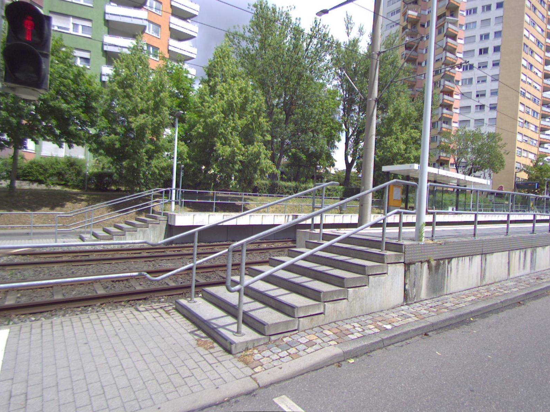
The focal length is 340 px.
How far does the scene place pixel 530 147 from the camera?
2819 inches

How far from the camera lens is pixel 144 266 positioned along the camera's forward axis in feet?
25.8

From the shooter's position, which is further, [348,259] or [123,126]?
[123,126]

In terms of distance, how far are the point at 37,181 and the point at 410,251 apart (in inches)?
1038

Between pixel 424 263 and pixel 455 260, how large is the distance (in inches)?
38.7

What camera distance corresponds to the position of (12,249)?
8.69m

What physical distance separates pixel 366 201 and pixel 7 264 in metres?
10.9

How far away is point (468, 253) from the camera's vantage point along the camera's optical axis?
617 cm

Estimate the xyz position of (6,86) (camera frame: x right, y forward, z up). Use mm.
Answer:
(-1913, 2370, 819)

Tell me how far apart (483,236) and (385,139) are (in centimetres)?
3156

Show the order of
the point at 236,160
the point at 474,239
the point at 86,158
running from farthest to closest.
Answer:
the point at 86,158, the point at 236,160, the point at 474,239

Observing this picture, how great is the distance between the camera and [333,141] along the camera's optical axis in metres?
56.3

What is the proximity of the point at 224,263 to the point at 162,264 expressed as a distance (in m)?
1.53

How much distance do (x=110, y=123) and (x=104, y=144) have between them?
1.24 meters

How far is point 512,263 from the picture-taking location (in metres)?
7.36

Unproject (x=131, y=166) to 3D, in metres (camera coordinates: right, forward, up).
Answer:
(-8.19, 19.16, 2.21)

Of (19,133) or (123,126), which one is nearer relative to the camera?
(19,133)

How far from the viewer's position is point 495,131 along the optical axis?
5763cm

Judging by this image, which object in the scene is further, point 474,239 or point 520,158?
point 520,158

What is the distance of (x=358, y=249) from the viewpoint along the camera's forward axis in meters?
4.93

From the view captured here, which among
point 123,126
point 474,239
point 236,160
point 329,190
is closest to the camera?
point 474,239

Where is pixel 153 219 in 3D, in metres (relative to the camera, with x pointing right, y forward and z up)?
(-4.41, 12.21, -0.48)

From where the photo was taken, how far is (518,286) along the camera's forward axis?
20.4ft
